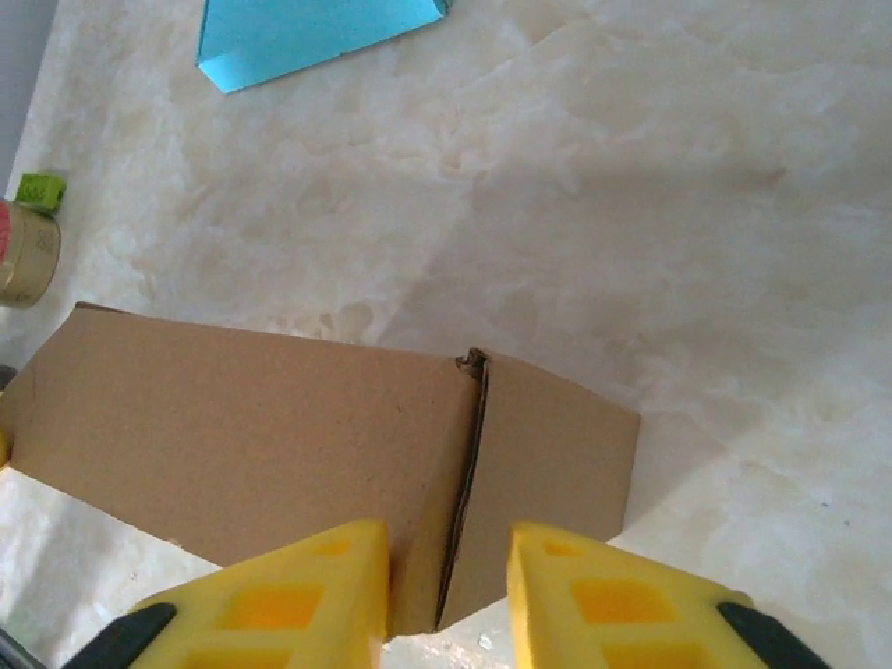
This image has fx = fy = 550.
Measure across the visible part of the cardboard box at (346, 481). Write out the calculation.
Real size ~ 21.5 cm
Endpoints: (13, 443), (623, 513)
Size in the image = sqrt((623 - 13)**2 + (513 - 443)**2) = 614 px
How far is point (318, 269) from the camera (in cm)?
33.6
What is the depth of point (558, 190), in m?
0.267
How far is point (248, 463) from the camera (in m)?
0.123
